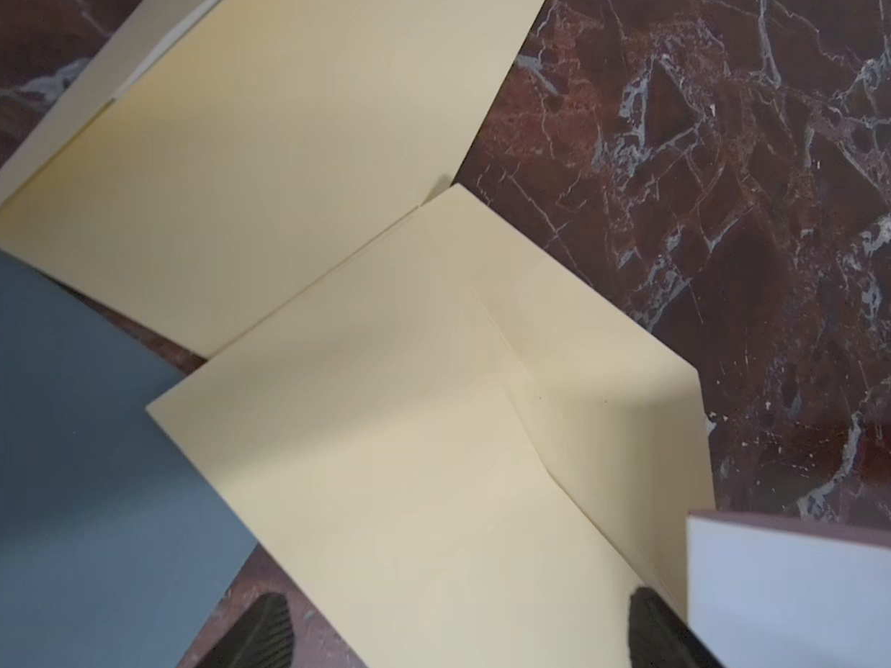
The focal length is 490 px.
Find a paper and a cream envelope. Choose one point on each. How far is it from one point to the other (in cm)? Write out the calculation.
Paper: pixel (303, 117), depth ~ 16.9 cm
Cream envelope: pixel (443, 432), depth ~ 18.4 cm
Difference across the image ~ 11.6 cm
Depth difference = 18.4 - 16.9 = 1.5 cm
Distance = sqrt(difference across the image**2 + depth difference**2) = sqrt(11.6**2 + 1.5**2) = 11.7 cm
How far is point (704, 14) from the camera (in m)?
0.28
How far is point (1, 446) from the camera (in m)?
0.13
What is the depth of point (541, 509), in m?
0.20
